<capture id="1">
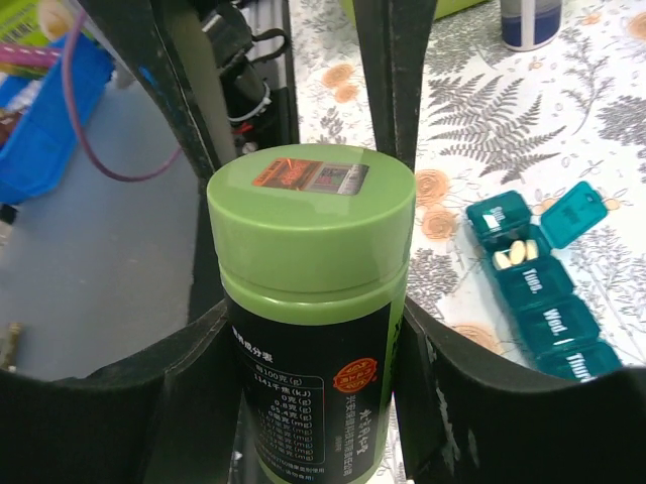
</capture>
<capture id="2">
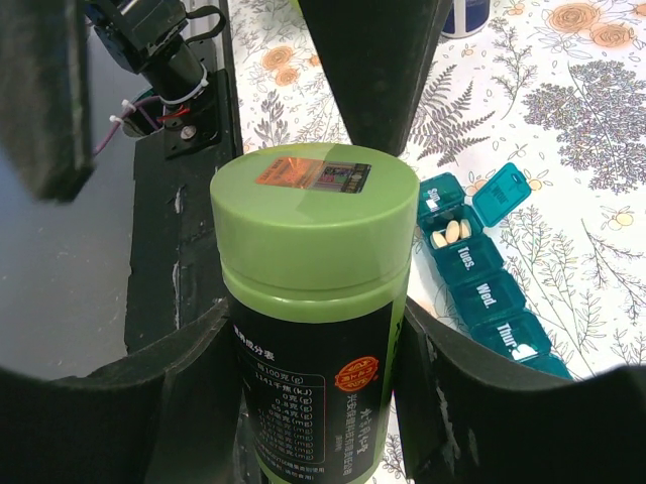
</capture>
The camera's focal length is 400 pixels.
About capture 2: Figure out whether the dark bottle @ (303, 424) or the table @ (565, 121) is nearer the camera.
dark bottle
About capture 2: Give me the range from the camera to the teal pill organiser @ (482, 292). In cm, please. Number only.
24.9
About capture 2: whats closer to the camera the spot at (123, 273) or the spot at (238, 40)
spot at (123, 273)
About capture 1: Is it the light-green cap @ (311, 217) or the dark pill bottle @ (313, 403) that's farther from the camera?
dark pill bottle
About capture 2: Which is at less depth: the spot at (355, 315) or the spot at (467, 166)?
spot at (355, 315)
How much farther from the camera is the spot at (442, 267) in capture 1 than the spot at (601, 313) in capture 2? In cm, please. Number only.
5.7
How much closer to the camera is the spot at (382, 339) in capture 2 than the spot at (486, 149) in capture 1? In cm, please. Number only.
24.1
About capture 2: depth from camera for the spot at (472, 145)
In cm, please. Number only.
32.8
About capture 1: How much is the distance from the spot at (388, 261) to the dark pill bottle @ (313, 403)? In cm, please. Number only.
4.2
